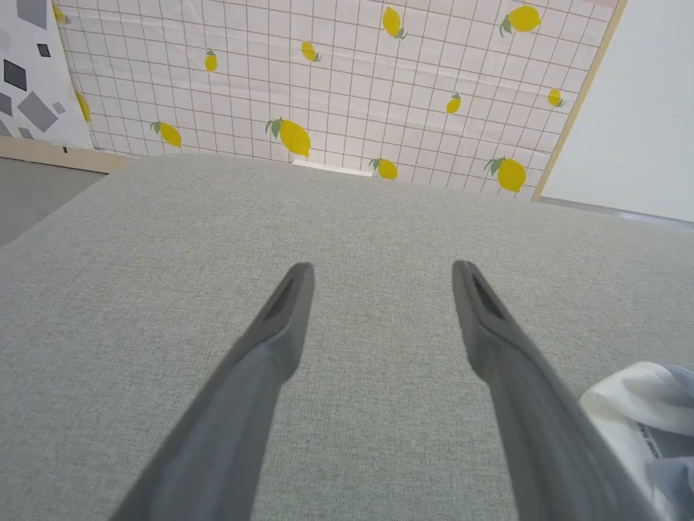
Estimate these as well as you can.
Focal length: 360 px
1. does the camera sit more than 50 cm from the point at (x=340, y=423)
No.
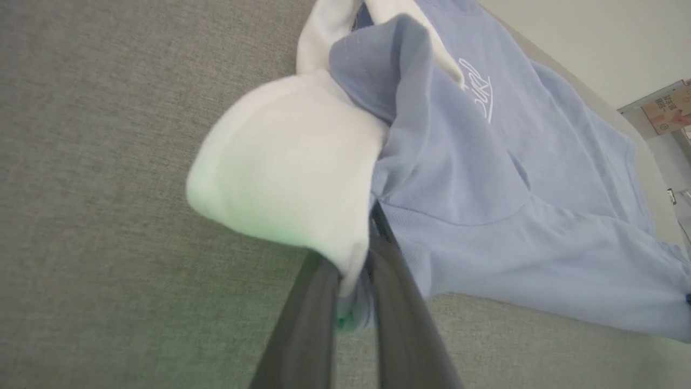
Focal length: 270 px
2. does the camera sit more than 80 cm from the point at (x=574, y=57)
Yes.
